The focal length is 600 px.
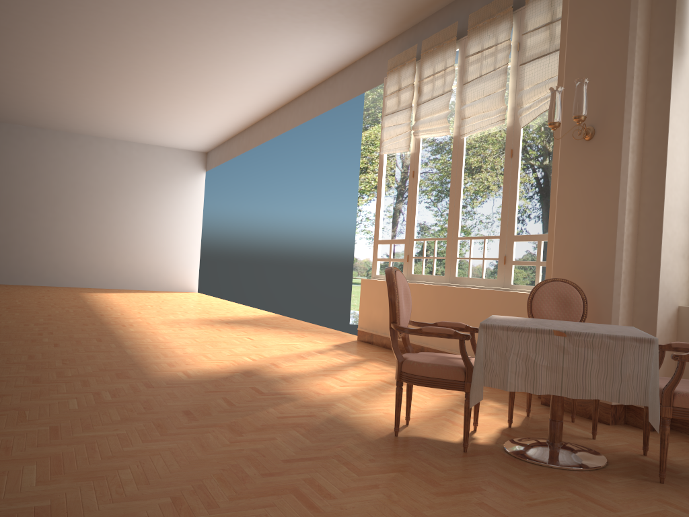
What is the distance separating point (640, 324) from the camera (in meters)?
3.87

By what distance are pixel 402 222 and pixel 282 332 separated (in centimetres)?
224

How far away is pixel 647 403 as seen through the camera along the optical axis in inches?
104

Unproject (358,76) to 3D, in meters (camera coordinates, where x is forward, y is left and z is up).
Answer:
(8.75, -0.20, 2.78)

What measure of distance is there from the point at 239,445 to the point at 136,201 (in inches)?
571

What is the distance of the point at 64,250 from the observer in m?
15.5

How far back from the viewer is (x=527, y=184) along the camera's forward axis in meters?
5.38

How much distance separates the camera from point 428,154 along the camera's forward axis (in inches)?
268

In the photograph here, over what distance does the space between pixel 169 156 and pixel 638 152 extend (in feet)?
47.7

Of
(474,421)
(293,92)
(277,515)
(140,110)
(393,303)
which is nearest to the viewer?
(277,515)

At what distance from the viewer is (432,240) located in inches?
261

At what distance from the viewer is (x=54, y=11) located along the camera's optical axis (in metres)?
7.75

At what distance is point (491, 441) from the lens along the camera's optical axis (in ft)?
10.8

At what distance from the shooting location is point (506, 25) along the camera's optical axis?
224 inches

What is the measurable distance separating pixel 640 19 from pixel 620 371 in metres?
2.51

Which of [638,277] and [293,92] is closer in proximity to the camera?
[638,277]

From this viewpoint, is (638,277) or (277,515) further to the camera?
(638,277)

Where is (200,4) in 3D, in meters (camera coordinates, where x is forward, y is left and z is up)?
(7.24, 1.74, 3.17)

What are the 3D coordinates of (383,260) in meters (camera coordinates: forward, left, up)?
(7.56, -0.50, 0.06)

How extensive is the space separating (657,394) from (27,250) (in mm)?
15624

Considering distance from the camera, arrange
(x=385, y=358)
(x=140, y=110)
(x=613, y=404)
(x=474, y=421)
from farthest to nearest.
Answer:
(x=140, y=110) → (x=385, y=358) → (x=613, y=404) → (x=474, y=421)

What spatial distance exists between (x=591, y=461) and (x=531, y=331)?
0.76m

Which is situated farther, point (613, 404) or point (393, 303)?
point (613, 404)
